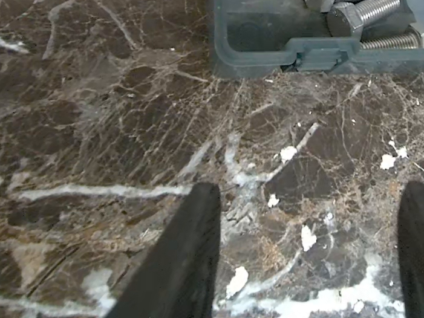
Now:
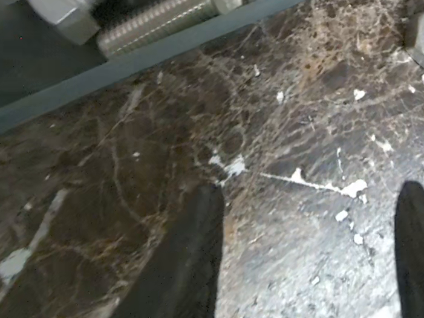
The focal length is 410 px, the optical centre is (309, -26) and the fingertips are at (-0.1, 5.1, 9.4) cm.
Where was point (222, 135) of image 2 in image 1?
[396, 130]
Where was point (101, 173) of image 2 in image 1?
[335, 123]
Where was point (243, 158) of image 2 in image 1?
[406, 149]
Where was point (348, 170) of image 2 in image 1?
out of view
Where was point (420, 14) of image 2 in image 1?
out of view
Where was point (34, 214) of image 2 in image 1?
[301, 130]
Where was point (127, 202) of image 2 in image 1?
[346, 146]
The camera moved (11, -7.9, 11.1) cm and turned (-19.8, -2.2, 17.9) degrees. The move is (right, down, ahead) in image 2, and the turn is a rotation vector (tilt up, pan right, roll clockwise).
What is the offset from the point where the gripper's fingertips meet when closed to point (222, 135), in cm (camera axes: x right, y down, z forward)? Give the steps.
Match in image 1: (396, 130)
Lens distortion: small
Without the rotation = (396, 130) rotated by (19.8, 2.2, -17.9) degrees = (428, -50)
Parallax in x = 428 − 222 = 206 px
Pixels from centre = 428 − 309 = 119 px
Depth = (focal length × move right − pixels from centre × move ahead) / parallax = (410 × 11 − 119 × 11.1) / 206 = (4510 − 1320.9) / 206 = 3189.1 / 206 = 15.5 cm
Right of the camera ≈ -3.3 cm
Down from the camera ≈ 5.7 cm
From the fingertips = (right, down, depth) − fingertips = (-3.3, 5.7, 15.5) − (-0.1, 5.1, 9.4) = (-3.2, 0.6, 6.1) cm
Between the fingers? no
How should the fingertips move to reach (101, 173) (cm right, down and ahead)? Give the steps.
Match in image 1: (335, 123)
Lens distortion: small
Without the rotation = (335, 123) rotated by (19.8, 2.2, -17.9) degrees = (370, -39)
Parallax in x = 370 − 101 = 269 px
Pixels from centre = 370 − 309 = 61 px
Depth = (focal length × move right − pixels from centre × move ahead) / parallax = (410 × 11 − 61 × 11.1) / 269 = (4510 − 677.1) / 269 = 3832.9 / 269 = 14.2 cm
Right of the camera ≈ -7.2 cm
Down from the camera ≈ 6.5 cm
From the fingertips = (right, down, depth) − fingertips = (-7.2, 6.5, 14.2) − (-0.1, 5.1, 9.4) = (-7.1, 1.4, 4.8) cm
Between the fingers? no
